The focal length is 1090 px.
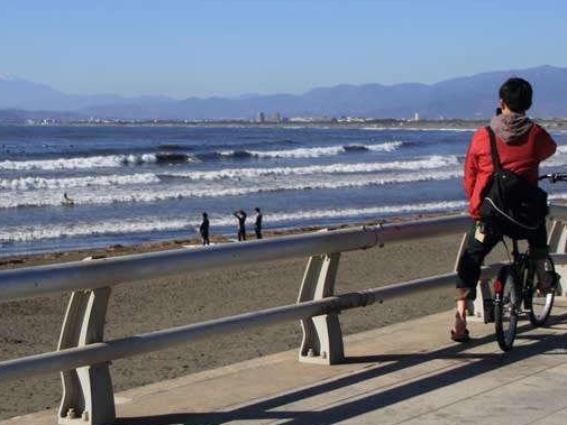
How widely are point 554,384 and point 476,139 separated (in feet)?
5.41

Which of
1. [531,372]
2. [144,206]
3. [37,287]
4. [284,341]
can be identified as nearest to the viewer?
[37,287]

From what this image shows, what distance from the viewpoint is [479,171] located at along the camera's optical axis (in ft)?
23.3

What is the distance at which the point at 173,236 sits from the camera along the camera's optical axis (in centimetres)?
3075

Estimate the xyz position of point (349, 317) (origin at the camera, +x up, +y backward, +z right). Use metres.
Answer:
(-1.09, -11.38, 0.68)

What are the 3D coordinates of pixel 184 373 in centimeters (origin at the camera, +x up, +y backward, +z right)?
(-124, -841, -76)

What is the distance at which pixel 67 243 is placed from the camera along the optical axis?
28926 millimetres

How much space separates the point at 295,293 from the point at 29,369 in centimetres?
1089

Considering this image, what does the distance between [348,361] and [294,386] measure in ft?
2.69

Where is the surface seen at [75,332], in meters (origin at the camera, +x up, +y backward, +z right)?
(-0.58, -5.31, -1.01)

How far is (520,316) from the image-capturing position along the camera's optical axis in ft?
26.9

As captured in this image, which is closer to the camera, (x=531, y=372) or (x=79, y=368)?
(x=79, y=368)

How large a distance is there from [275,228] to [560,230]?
23.9 metres

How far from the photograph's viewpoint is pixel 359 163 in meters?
77.4

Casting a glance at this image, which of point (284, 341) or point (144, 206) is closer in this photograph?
point (284, 341)

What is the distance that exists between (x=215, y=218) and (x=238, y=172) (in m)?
28.6

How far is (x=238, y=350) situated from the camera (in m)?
9.42

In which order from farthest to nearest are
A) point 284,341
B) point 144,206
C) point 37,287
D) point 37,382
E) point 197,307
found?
point 144,206 → point 197,307 → point 284,341 → point 37,382 → point 37,287

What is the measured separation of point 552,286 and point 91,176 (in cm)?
5274

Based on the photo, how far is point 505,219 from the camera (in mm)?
6916

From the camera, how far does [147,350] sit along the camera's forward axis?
541 centimetres

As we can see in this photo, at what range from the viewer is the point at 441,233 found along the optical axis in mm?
7822

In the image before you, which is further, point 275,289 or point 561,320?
point 275,289
